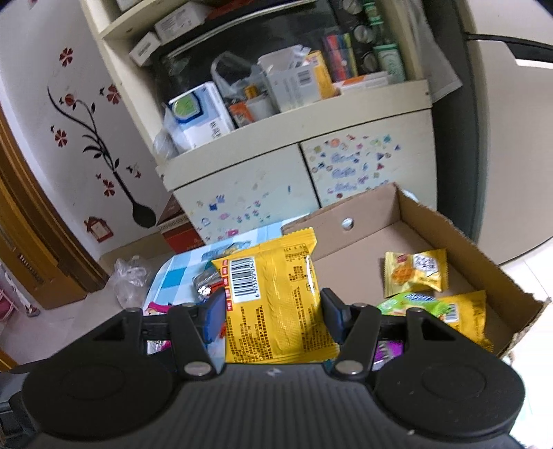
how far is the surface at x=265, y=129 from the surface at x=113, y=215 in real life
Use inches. approx 40.2 in
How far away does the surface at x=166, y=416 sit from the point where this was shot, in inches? I'd estimate 1.5 in.
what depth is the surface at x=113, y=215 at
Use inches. I'd estimate 42.7 in.
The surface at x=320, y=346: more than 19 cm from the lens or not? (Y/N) N
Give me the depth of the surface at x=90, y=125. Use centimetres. Roughly 81.6 cm.
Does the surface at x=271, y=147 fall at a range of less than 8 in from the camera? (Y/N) N
